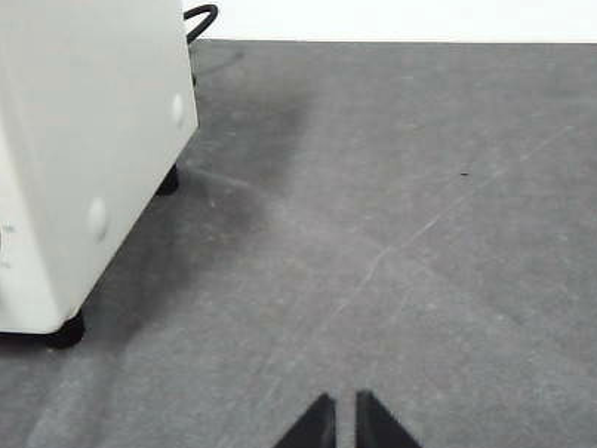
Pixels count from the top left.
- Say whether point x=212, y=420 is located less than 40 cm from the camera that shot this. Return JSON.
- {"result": true}
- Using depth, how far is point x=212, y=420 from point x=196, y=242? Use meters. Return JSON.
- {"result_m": 0.134}
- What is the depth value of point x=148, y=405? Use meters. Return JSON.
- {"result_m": 0.278}
